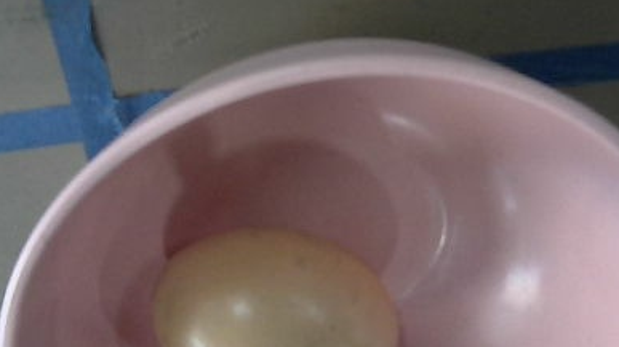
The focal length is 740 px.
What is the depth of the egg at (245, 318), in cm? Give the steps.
Real span: about 5.8 cm
Edges: (152, 307), (397, 337)
Apparent span = sqrt((397 - 152)^2 + (337 - 307)^2) = 247 px
Depth = focal length * real span / apparent span = 740 * 5.8 / 247 = 17.4 cm
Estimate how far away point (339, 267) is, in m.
0.174
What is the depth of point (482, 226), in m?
0.184
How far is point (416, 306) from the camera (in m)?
0.196
